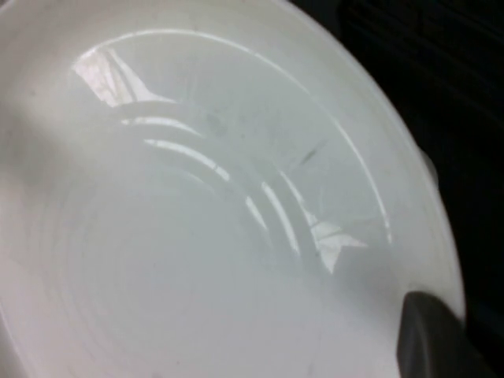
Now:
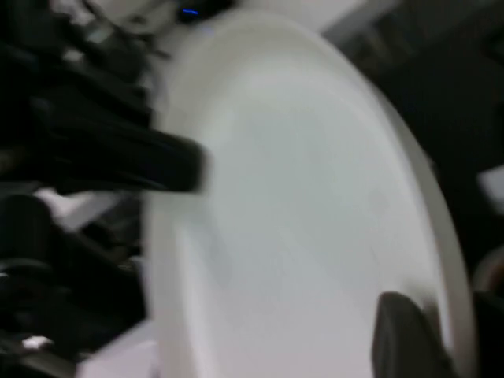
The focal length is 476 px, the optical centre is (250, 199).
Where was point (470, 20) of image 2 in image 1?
out of view
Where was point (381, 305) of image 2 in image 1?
on the gripper
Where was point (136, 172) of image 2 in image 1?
out of view
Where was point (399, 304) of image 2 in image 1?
on the gripper
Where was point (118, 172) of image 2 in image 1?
out of view
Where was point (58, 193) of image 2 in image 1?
out of view
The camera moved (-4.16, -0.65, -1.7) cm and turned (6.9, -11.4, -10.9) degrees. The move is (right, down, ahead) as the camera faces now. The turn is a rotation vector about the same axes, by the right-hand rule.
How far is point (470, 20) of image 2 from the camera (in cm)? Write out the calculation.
Same point in image 1: out of view, so can't triangulate
Depth ≈ 61.5 cm
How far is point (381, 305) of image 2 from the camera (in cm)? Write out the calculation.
Same point in image 1: it moves with the camera, so can't triangulate
Depth ≈ 11.2 cm
